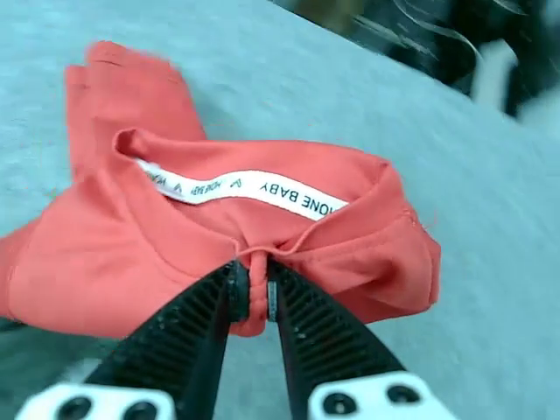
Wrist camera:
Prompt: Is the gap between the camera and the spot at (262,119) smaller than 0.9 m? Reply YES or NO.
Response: YES

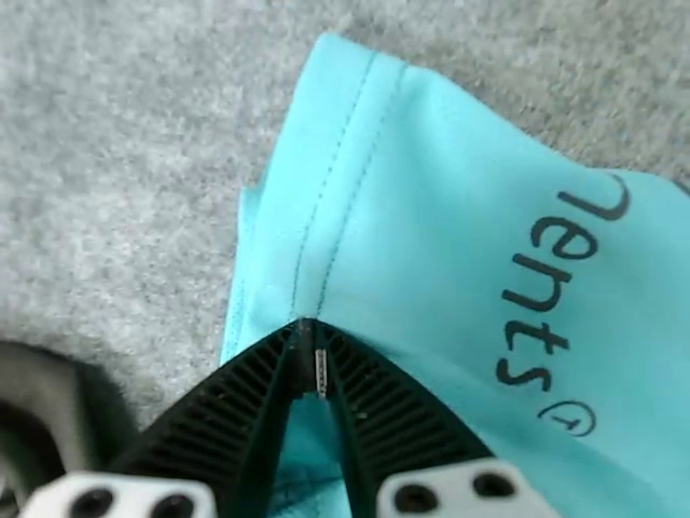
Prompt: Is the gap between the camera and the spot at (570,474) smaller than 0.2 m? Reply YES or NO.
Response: YES

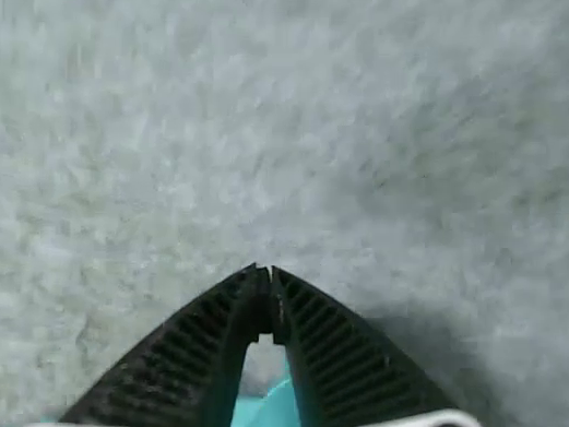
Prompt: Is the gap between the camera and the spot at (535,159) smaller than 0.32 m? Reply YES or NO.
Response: YES

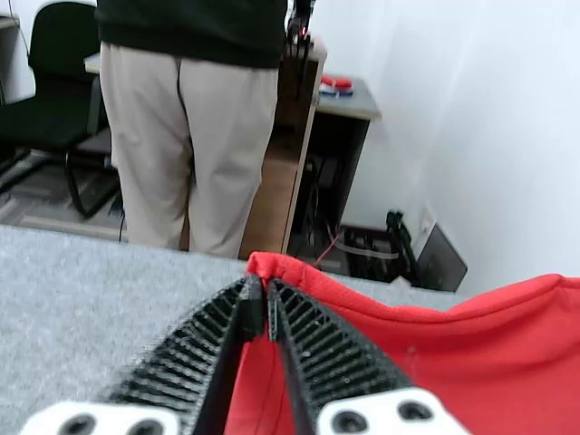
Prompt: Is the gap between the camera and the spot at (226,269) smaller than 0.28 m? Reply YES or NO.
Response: NO

